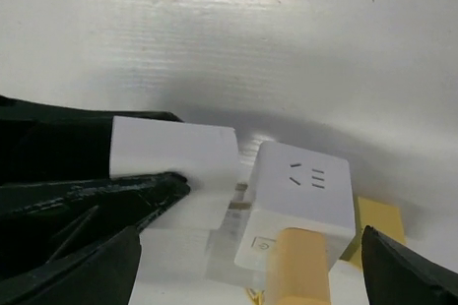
If a scanner moves across this frame left to right, which of the yellow plug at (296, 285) or the white cube socket adapter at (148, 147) gets scanned earlier? the white cube socket adapter
Splitting the image with a vertical line between the white cube socket adapter and the yellow plug, is the yellow plug in the left or right part? right
